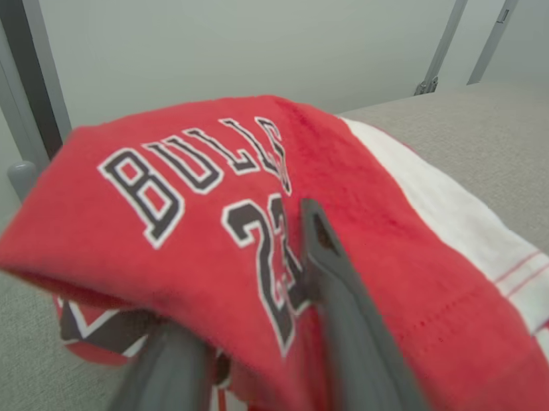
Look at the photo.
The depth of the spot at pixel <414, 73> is 41.1 inches.
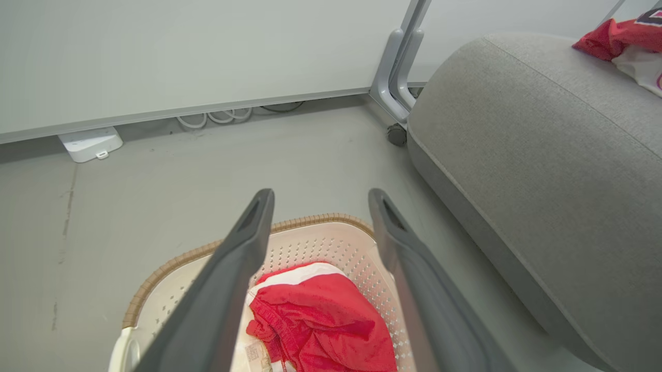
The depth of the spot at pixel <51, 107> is 16.1 inches.
